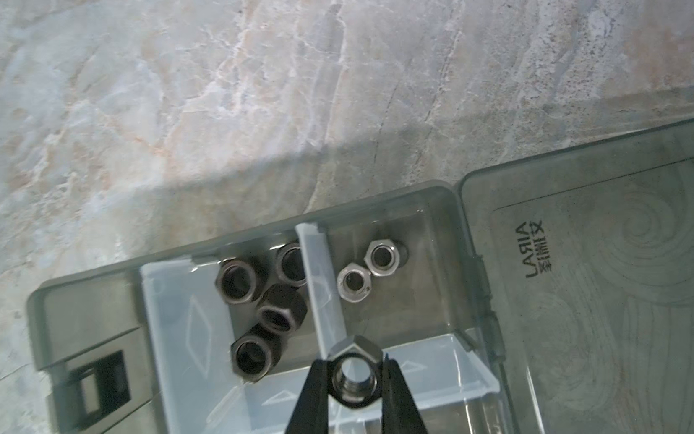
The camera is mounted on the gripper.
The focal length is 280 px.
What distance is the held hex nut at (x=352, y=376) from the camera at? (in mm) -> 96
What distance separates point (x=14, y=66) from the camera? (in mm) -> 185
Tell me the distance between the held hex nut at (x=352, y=376) and the organiser box at (x=87, y=315). (in mm) -> 142
